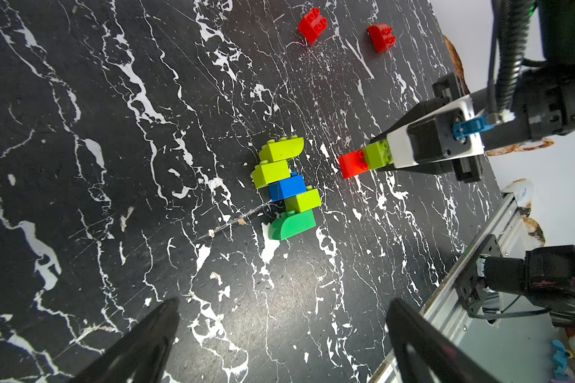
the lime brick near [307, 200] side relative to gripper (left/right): right
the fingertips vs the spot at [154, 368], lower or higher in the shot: higher
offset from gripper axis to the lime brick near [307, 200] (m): right: 0.03, down: 0.03
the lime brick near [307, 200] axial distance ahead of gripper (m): 0.15
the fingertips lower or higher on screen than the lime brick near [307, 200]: lower
